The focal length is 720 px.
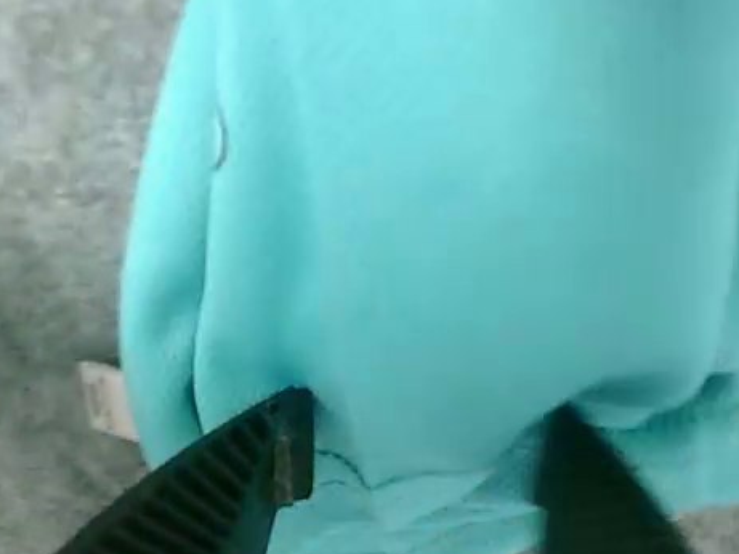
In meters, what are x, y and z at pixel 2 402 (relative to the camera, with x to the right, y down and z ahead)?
(-0.069, 0.024, 0.134)

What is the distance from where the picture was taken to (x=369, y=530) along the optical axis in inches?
5.26

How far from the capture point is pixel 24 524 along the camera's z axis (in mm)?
151

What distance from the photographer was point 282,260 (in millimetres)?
112

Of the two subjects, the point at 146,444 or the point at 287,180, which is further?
the point at 146,444

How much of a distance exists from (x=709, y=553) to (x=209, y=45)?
0.449 feet

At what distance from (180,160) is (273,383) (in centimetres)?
4.0

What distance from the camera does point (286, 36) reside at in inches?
3.89

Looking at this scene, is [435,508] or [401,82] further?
[435,508]

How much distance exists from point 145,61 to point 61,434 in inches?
2.97

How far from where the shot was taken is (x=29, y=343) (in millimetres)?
127

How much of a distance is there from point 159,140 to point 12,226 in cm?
3.1

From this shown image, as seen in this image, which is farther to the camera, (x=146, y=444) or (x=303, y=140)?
(x=146, y=444)

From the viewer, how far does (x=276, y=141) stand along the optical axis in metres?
0.106

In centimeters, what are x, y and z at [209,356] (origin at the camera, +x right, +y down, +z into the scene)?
(-2.7, 1.4, 12.3)

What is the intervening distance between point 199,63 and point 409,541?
3.65 inches

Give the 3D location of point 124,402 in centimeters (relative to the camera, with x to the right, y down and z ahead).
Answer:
(-4.5, 2.3, 13.2)

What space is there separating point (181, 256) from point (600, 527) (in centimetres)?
7.2

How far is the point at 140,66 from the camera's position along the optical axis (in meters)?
0.104

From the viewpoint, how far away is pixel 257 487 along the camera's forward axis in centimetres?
10.6

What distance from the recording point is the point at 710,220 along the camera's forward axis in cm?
10.0
